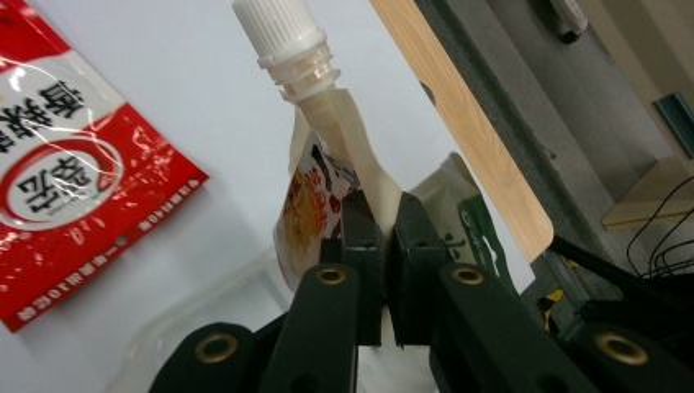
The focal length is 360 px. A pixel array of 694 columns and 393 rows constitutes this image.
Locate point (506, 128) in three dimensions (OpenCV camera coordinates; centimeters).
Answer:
(60.0, -25.3, 132.9)

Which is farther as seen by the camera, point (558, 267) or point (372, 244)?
point (558, 267)

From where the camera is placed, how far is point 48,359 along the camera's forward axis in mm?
241

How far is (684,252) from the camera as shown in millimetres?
1273

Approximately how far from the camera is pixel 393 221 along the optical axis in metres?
0.093

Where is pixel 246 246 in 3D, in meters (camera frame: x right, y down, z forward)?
(-0.086, 0.043, 0.306)

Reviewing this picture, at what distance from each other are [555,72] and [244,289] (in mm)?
1673

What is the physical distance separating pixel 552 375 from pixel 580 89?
1861 mm

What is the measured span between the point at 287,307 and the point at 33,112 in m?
0.248

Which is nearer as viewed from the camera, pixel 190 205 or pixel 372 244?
pixel 372 244

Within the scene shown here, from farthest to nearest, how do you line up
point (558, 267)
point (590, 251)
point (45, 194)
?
1. point (590, 251)
2. point (558, 267)
3. point (45, 194)

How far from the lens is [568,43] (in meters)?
1.595

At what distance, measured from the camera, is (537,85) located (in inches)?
57.04

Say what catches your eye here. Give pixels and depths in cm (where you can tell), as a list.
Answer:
- red snack bag (61, 192): 26.0 cm
- spouted drink pouch (316, 176): 13.4 cm
- table (459, 123): 45.6 cm
- clear plastic tub (211, 315)

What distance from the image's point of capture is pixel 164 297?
0.275 m

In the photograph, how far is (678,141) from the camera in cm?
108.6

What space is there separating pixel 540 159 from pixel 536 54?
487 millimetres

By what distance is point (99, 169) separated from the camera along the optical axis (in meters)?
0.274
